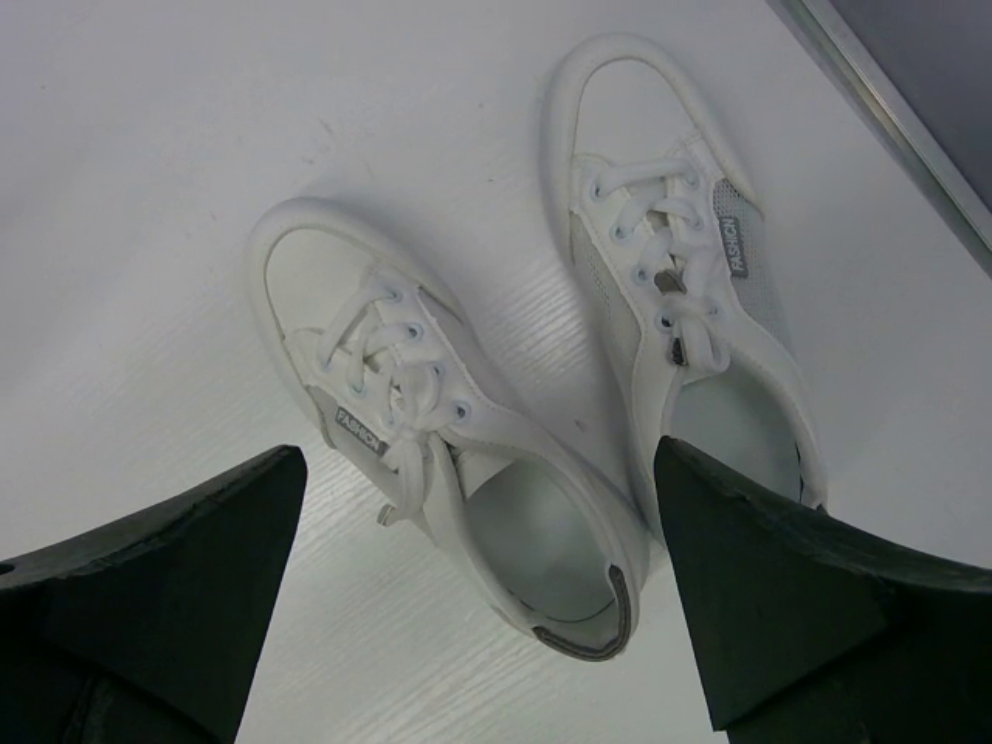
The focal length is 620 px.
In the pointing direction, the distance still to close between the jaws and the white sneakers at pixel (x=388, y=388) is 67 millimeters.
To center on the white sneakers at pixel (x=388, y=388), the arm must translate left.
